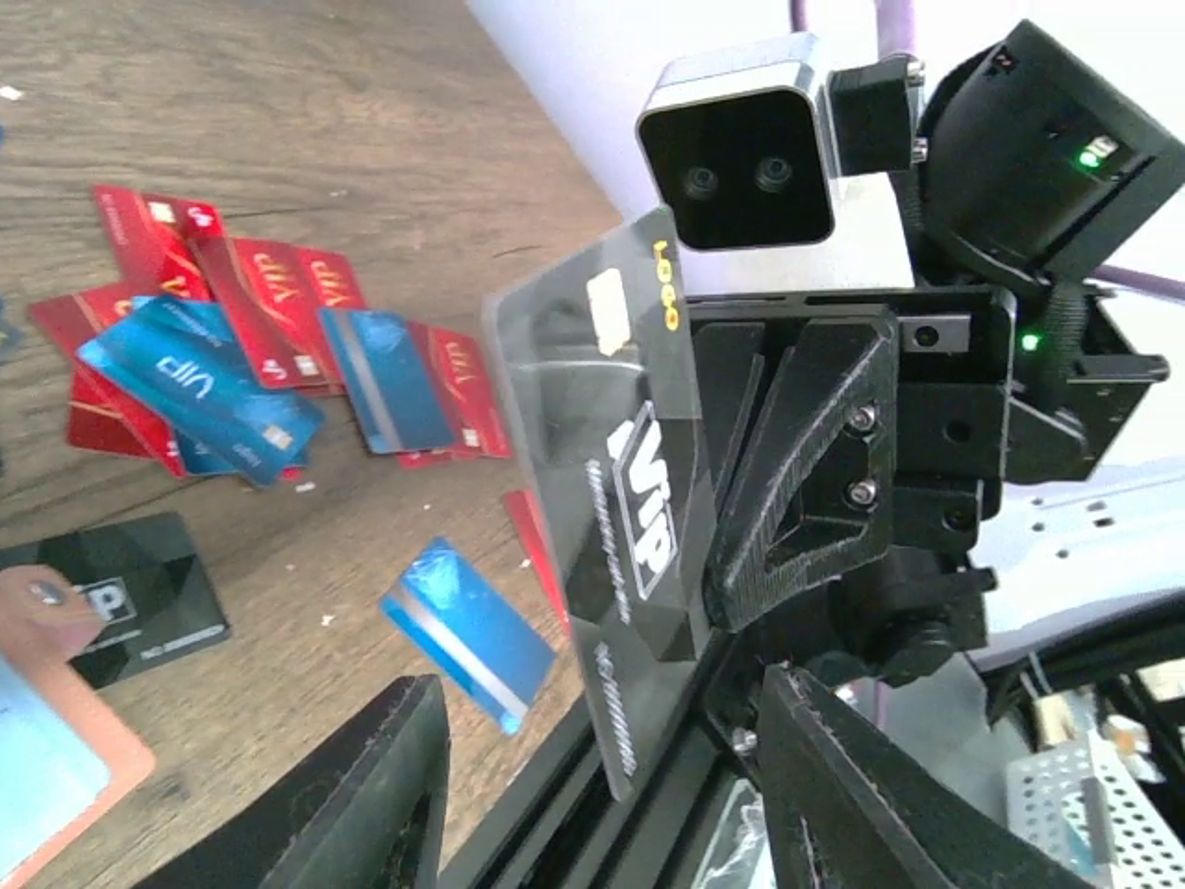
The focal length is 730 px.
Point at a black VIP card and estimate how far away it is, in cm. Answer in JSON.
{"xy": [137, 569], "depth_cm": 25.2}
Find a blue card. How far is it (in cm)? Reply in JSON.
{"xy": [441, 602], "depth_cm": 33.4}
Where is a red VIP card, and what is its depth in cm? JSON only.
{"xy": [145, 226], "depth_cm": 32.4}
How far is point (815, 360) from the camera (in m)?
0.17
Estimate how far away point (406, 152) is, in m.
0.50
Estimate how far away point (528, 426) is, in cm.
8.9
